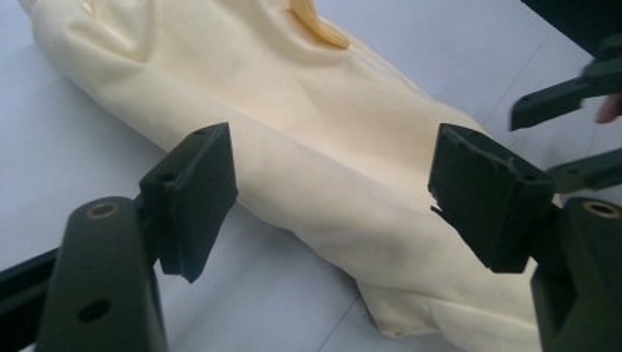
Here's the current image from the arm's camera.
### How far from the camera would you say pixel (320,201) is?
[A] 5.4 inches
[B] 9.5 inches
[A] 5.4 inches

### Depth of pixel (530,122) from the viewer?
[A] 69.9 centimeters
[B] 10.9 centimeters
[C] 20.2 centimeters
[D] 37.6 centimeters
[C] 20.2 centimeters

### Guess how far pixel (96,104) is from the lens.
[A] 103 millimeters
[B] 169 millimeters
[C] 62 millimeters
[B] 169 millimeters

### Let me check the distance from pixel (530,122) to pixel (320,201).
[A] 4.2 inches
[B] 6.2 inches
[B] 6.2 inches

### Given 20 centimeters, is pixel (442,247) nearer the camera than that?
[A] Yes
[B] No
[A] Yes

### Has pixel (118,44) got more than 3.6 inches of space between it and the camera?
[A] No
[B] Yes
[B] Yes

